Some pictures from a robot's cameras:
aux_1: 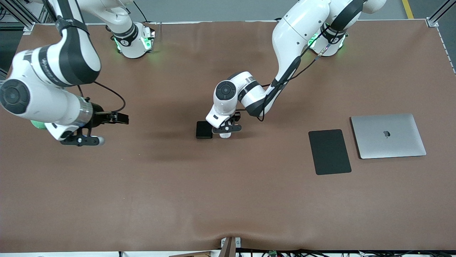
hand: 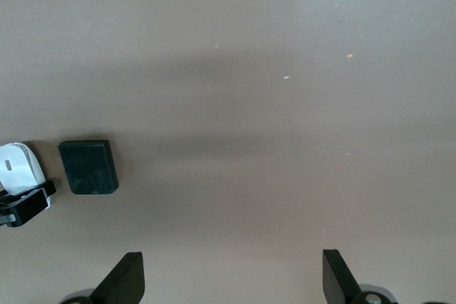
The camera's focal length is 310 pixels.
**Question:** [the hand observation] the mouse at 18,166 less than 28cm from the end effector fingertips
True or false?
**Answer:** false

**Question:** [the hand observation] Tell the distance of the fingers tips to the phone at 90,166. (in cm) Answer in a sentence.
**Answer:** I estimate 36.9cm.

